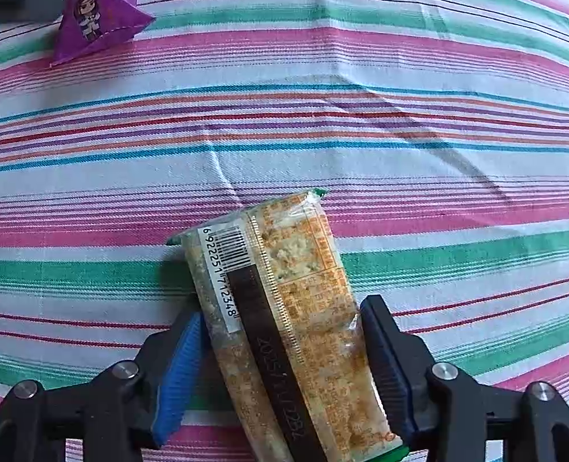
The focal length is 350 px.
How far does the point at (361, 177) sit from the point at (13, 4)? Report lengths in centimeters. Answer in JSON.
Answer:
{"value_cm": 15.0}
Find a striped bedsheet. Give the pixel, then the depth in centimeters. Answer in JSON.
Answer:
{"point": [405, 83], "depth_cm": 15.8}
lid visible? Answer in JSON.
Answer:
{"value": false}
